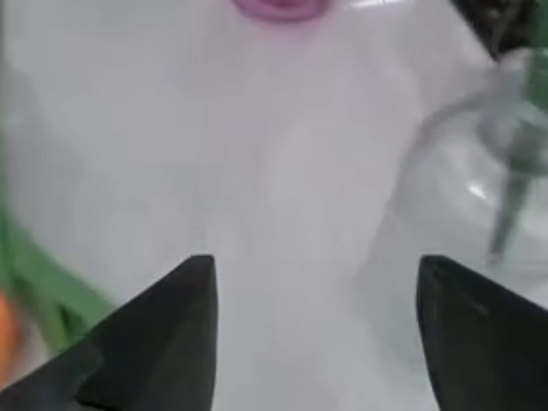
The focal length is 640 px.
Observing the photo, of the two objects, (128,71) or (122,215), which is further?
(128,71)

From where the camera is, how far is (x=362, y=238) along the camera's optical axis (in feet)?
0.97

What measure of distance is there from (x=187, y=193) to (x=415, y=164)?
12.8cm

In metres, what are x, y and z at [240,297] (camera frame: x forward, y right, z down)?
(0.272, -0.014, 0.039)

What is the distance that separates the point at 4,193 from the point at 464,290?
251 mm

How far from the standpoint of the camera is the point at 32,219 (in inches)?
11.18

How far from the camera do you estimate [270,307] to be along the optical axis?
0.27 meters

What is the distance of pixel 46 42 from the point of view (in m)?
0.35

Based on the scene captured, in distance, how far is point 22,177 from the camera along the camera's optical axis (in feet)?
0.97

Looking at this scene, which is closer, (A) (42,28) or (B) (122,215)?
(B) (122,215)

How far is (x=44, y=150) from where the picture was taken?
0.31 meters

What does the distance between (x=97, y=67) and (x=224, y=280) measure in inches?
5.72

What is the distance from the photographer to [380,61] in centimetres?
36.3

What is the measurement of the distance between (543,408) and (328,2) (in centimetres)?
34.5

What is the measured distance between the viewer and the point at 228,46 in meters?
0.36

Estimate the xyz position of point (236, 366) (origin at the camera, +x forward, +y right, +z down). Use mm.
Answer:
(255, -15, 64)

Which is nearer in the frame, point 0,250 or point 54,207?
point 0,250
